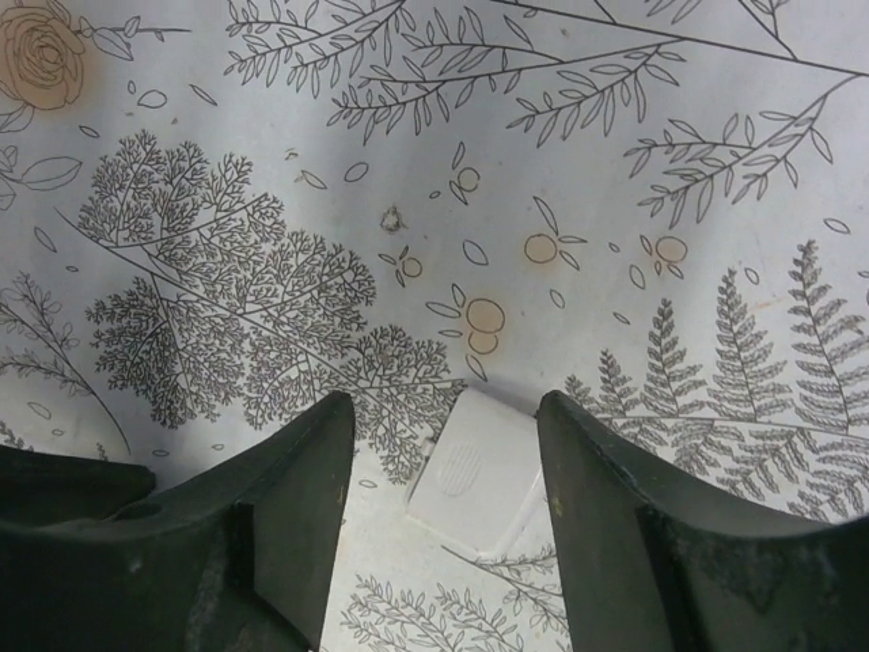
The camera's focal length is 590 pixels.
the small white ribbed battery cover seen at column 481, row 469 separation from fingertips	3.4 centimetres
